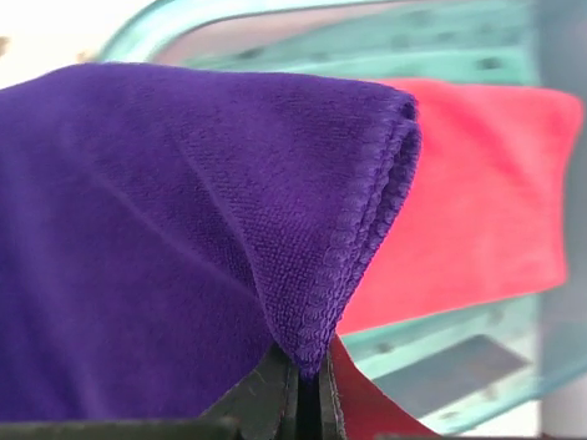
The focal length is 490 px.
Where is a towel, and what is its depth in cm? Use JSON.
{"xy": [476, 234], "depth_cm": 35.4}
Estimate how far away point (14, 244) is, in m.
0.17
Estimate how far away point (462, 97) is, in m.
0.33
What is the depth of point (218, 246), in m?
0.15
